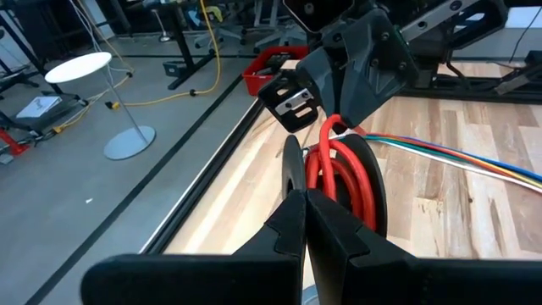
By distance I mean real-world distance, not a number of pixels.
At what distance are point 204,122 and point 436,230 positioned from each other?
2.100 m

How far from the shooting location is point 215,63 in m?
3.237

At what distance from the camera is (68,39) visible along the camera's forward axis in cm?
379.0

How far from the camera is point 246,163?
0.580 m

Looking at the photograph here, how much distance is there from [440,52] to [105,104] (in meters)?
3.136

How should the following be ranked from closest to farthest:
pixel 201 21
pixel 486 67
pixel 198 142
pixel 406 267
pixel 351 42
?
pixel 406 267 → pixel 351 42 → pixel 486 67 → pixel 198 142 → pixel 201 21

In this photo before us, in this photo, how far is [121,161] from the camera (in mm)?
2066

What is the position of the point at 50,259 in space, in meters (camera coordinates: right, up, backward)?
(-1.223, -0.572, -1.486)

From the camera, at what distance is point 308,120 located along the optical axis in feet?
0.901

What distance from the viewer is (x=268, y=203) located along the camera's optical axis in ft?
1.611

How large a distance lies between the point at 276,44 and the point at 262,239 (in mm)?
3383

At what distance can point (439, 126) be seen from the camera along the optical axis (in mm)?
568

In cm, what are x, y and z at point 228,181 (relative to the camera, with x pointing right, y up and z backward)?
(-9.1, -5.3, -54.9)

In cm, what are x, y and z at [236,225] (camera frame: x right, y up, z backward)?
(-6.3, -12.0, -46.8)

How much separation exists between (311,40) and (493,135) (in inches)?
19.25

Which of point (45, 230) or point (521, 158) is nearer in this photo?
point (521, 158)

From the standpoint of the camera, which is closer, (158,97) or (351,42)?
(351,42)

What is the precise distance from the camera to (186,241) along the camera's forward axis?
46.0cm

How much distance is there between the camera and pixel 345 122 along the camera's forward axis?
164 mm

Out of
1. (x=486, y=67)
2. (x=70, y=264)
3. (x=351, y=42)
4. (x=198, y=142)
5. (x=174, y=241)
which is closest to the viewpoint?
(x=351, y=42)

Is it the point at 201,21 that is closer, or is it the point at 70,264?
the point at 70,264

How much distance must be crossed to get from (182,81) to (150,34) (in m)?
2.340

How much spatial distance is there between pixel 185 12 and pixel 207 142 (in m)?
2.435
